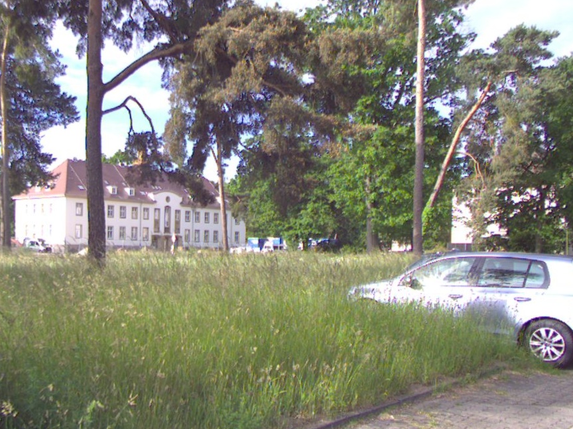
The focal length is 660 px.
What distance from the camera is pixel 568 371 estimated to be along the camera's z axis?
348 inches

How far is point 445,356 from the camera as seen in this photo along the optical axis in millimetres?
7273

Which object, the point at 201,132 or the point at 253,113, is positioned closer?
the point at 253,113

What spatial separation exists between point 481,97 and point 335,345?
5474 centimetres

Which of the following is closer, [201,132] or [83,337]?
[83,337]

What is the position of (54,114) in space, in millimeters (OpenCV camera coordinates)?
(-18917, -7917, 52041)

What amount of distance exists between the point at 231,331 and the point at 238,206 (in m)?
61.5

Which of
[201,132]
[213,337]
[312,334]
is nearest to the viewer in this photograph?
[213,337]

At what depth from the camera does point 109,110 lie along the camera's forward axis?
49.8 feet

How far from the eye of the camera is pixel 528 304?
9.45 m

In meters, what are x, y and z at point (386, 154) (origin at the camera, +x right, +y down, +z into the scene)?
(8.25, -4.86, 58.97)

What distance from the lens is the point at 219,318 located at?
19.8 feet

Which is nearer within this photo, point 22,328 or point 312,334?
point 22,328

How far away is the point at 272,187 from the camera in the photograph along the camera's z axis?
1461 centimetres

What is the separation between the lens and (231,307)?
5.82 m

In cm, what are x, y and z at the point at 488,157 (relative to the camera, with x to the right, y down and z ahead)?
(1671, -454, 6015)

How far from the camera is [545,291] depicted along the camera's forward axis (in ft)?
30.9

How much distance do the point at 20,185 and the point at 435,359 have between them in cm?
5028

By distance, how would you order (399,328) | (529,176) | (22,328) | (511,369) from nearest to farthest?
(22,328), (399,328), (511,369), (529,176)

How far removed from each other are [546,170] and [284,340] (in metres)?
64.0

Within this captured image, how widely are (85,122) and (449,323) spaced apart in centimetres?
1020

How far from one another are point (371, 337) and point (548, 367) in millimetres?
3637

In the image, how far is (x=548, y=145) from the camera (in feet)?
226
